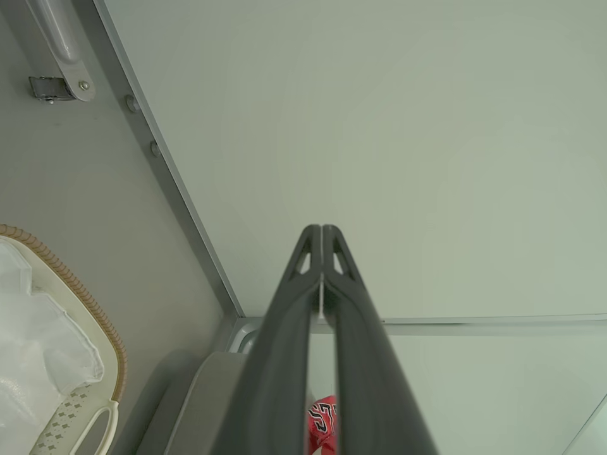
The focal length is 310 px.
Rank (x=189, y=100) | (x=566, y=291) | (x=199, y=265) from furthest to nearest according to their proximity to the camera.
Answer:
(x=199, y=265), (x=566, y=291), (x=189, y=100)

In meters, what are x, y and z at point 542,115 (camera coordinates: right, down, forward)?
(0.392, -0.184, 0.473)

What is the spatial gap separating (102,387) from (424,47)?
68.9cm

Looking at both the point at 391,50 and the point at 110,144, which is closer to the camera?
the point at 391,50

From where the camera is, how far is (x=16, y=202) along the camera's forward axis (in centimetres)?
44.0

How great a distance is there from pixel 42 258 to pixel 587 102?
30.83 inches

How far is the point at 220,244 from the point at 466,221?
0.578m

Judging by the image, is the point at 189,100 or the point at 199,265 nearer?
the point at 189,100

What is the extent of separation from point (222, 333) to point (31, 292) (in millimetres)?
662

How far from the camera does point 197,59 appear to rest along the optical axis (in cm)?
53.3

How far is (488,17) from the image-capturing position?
1.364 feet

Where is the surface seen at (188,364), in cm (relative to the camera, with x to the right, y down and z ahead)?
(-29.5, 35.4, 80.7)

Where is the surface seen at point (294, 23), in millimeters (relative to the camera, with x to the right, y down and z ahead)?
(-14, -328, 477)

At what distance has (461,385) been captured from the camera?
37.11 inches

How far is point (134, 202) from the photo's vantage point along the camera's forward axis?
0.660 meters

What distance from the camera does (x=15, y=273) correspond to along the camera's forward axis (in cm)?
33.8

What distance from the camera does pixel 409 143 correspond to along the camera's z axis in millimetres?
557

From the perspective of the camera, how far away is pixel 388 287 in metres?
0.788

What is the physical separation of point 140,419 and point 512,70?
94.2 centimetres

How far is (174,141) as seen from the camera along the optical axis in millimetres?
639

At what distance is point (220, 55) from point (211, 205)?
1.066 ft

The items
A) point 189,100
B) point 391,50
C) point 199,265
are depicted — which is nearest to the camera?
point 391,50

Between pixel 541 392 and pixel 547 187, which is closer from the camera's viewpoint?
pixel 547 187
